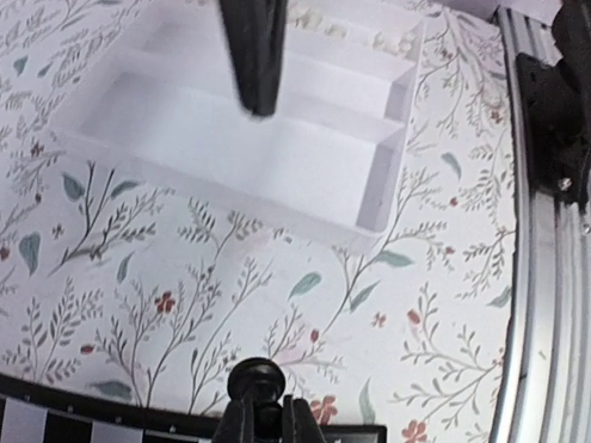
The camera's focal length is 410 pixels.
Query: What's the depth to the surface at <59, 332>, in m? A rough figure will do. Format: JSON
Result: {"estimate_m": 0.23}
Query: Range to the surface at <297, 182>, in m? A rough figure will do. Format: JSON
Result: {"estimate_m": 0.30}
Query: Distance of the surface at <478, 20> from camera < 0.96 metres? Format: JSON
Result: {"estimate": true}
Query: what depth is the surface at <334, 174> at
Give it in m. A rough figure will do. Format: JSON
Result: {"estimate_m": 0.31}
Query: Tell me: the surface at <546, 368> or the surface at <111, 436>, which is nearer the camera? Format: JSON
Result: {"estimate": "surface at <111, 436>"}
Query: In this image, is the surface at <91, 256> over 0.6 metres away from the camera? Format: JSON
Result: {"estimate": false}
